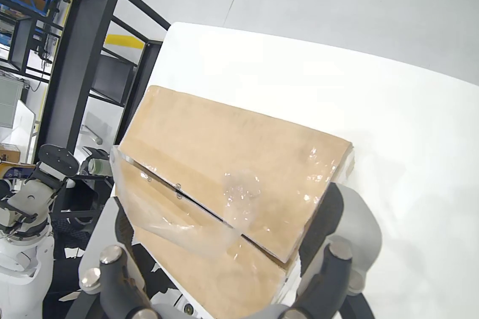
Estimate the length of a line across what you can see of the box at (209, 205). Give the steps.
True span ≈ 23.0 cm
Edges: (173, 277), (257, 113)
Span in the image = √((257 − 173)² + (277 − 113)²) = 184 px
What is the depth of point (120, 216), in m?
0.102
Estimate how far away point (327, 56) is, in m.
0.334
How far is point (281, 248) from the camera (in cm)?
18.7
